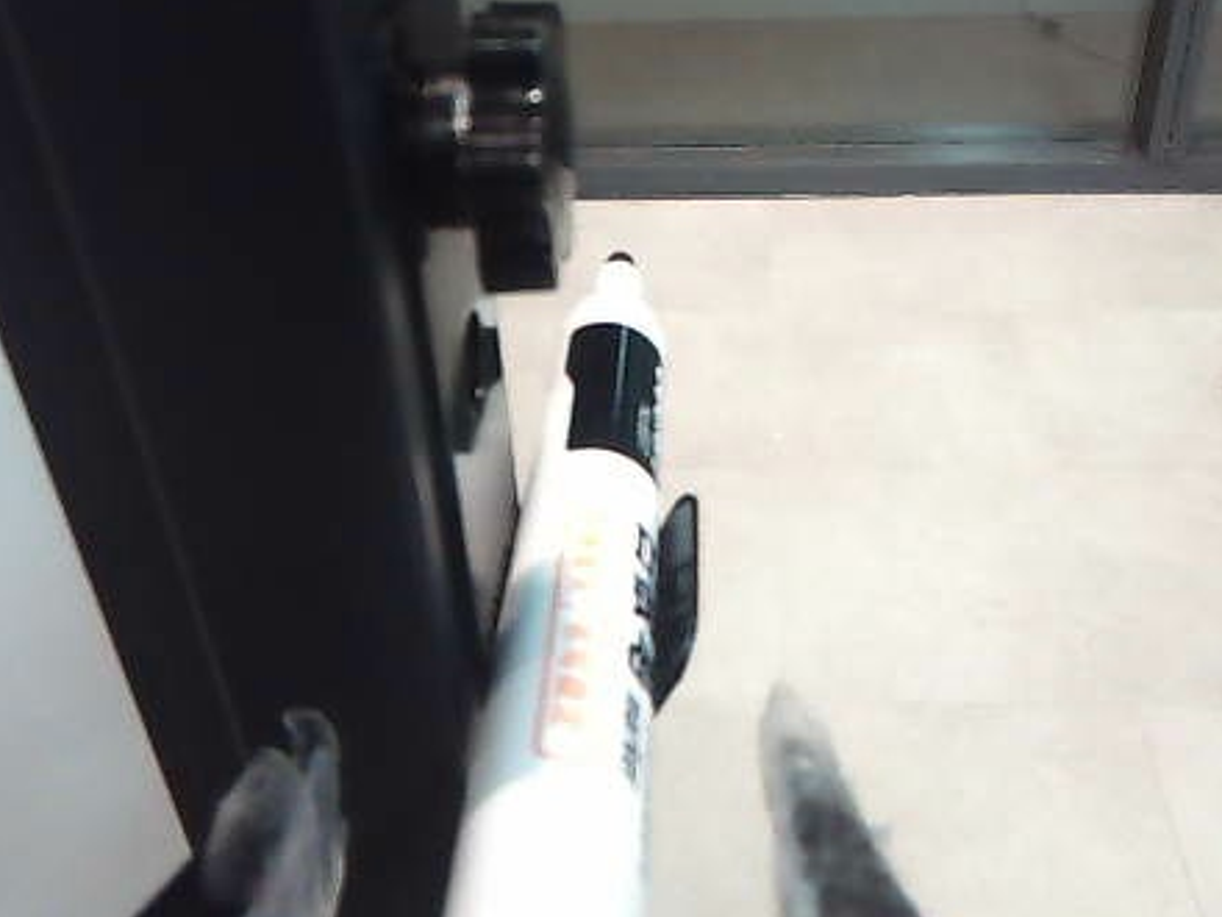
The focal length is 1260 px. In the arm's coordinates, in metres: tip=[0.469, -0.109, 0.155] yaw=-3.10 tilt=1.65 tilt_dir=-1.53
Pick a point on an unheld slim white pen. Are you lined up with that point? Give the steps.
Unheld slim white pen: at (551, 854)
Going straight down, the gripper lands at: (554, 805)
Error right in the picture ~ 0.000 m
Error up in the picture ~ -0.004 m
Picture right, in the arm's axes = (cos(yaw), sin(yaw)) = (cos(-3.10), sin(-3.10)) = (-0.999, -0.042)
Picture up, in the arm's axes = (-sin(yaw), cos(yaw)) = (0.042, -0.999)
Move = error right * picture right + error up * picture up = 0.000 * (-0.999, -0.042) + (-0.004) * (0.042, -0.999) = (0.000, 0.004) m
Goal = tip + move = (0.469, -0.109) + (0.000, 0.004) = (0.469, -0.105) m
Length of the move = sqrt(0.000**2 + 0.004**2) = 0.004 m
Lined up (within 0.02 m)? 0.004 < 0.02, so yes
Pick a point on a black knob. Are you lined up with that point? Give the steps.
Black knob: at (495, 118)
Going straight down, the gripper lands at: (554, 805)
Error right in the picture ~ -0.003 m
Error up in the picture ~ 0.018 m
Picture right, in the arm's axes = (cos(yaw), sin(yaw)) = (cos(-3.10), sin(-3.10)) = (-0.999, -0.042)
Picture up, in the arm's axes = (-sin(yaw), cos(yaw)) = (0.042, -0.999)
Move = error right * picture right + error up * picture up = -0.003 * (-0.999, -0.042) + 0.018 * (0.042, -0.999) = (0.004, -0.018) m
Goal = tip + move = (0.469, -0.109) + (0.004, -0.018) = (0.473, -0.127) m
Length of the move = sqrt(0.004**2 + (-0.018)**2) = 0.018 m
Lined up (within 0.02 m)? 0.018 < 0.02, so yes
